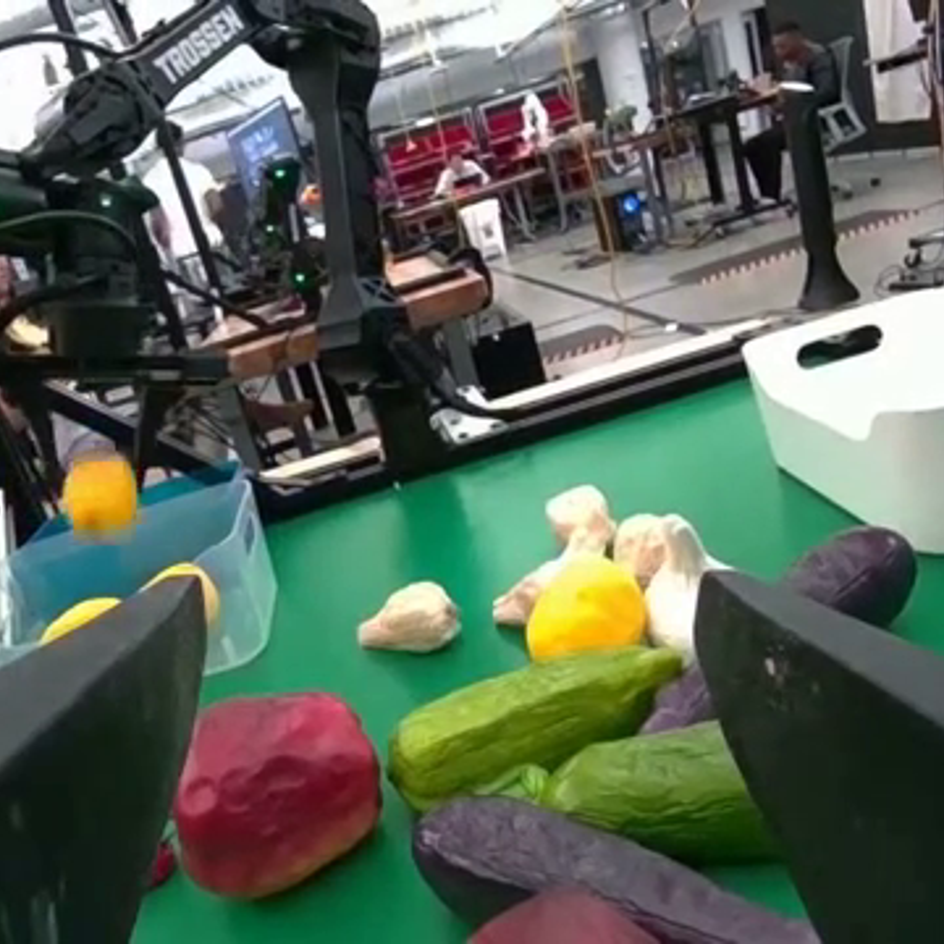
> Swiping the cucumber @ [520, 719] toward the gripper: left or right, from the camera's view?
left
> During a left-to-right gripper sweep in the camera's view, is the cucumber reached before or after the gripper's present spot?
after
